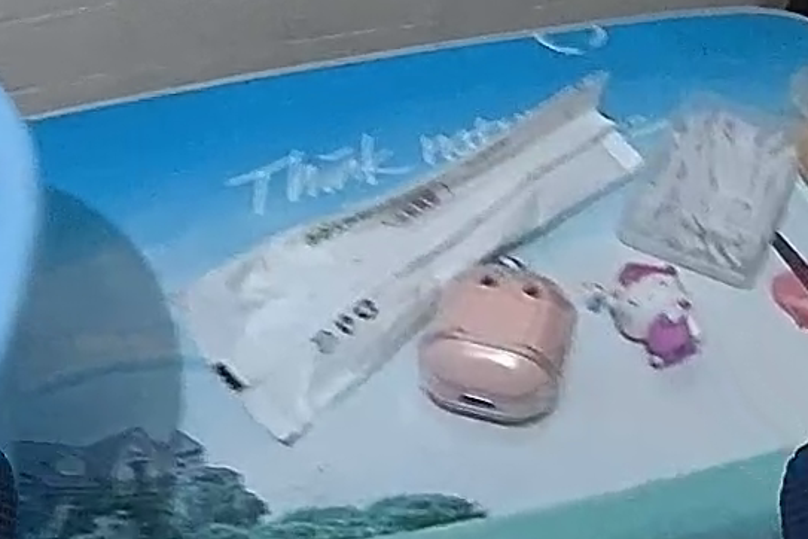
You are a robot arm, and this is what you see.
To grasp the pink case seen at 503,326, what opening width is needed?
Options: 3.9 centimetres | 6.4 centimetres
Answer: 3.9 centimetres
Between the pink case seen at 503,326 and the white packet seen at 305,313, how far is it?
Options: 5.9 centimetres | 3.2 centimetres
Answer: 5.9 centimetres
